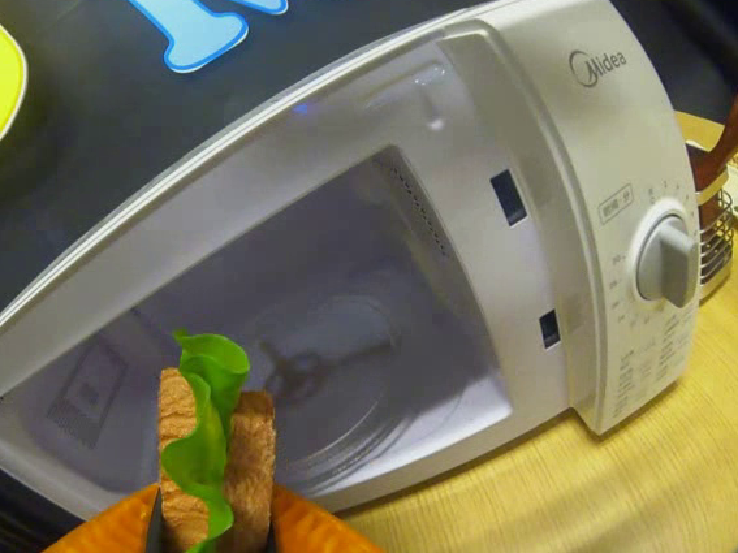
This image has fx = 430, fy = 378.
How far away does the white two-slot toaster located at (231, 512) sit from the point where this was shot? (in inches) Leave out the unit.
White two-slot toaster not visible
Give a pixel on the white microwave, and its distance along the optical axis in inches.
(543, 160), 5.4 in
